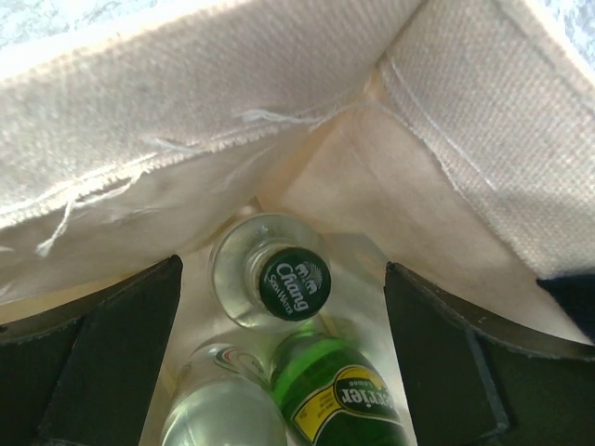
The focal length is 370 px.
(1) Say the depth of the spot at pixel (x=200, y=416). Roughly is fine.
Solution: 17 centimeters
(2) What is the depth value of the spot at pixel (x=36, y=98)? Roughly is fine.
Solution: 4 centimeters
(3) I want to know how far the spot at pixel (x=465, y=293) is from the camera. Roughly is fine.
Solution: 10 centimeters
(4) Say the depth of the spot at pixel (x=464, y=411). Roughly is fine.
Solution: 8 centimeters
(5) The spot at pixel (x=173, y=31) closer than the spot at pixel (x=435, y=323)? Write 1 for yes and 0 for no.
Solution: 1
